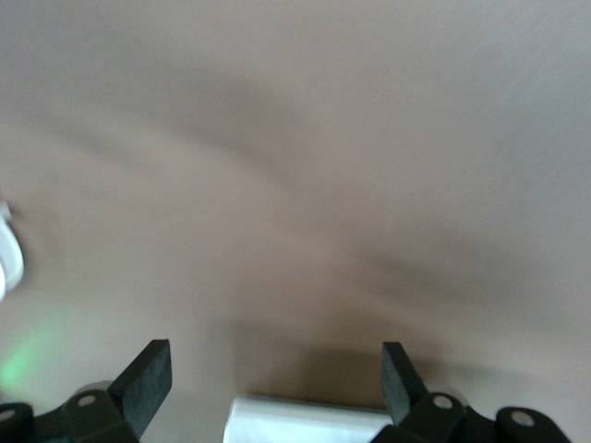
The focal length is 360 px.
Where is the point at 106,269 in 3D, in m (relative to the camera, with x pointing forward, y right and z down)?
(0.329, -0.177, 0.041)

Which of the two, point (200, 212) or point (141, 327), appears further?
point (141, 327)

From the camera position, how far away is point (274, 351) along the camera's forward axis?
38.1 cm

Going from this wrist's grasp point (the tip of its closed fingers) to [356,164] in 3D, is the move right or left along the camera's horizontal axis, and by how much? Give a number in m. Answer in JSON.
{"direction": "right", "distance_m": 0.050}

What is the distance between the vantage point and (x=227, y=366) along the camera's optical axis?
409 mm

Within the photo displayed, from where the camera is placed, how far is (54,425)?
10.0 centimetres

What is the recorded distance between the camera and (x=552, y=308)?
0.993 feet

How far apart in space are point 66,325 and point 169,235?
202 millimetres

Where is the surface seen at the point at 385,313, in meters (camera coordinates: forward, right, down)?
(0.328, 0.080, 0.081)

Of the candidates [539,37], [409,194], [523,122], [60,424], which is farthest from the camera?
[409,194]

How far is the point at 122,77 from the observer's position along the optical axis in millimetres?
222

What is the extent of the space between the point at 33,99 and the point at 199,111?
4.48 inches

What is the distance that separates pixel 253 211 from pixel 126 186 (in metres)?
0.098

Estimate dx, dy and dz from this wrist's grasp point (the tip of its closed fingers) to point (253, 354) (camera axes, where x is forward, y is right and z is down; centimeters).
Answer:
(22.4, -3.9, 7.9)

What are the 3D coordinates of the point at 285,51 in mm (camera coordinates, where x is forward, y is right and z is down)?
(204, -7, -100)

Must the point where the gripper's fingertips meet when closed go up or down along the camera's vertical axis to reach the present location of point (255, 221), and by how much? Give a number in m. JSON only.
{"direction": "up", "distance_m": 0.065}

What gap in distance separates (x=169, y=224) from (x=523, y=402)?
418 millimetres

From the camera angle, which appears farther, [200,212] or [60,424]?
[200,212]

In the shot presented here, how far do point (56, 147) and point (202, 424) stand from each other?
42.0cm

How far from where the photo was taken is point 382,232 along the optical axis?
0.273m

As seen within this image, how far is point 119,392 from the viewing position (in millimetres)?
114

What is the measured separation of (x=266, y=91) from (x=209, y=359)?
0.308 meters

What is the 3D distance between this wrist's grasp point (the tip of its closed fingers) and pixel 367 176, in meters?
0.138

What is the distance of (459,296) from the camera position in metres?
0.305

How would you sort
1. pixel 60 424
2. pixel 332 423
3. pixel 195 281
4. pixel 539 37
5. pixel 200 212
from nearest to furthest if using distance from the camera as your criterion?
1. pixel 60 424
2. pixel 539 37
3. pixel 200 212
4. pixel 195 281
5. pixel 332 423

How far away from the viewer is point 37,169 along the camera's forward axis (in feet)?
0.885

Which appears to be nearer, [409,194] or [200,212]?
[409,194]
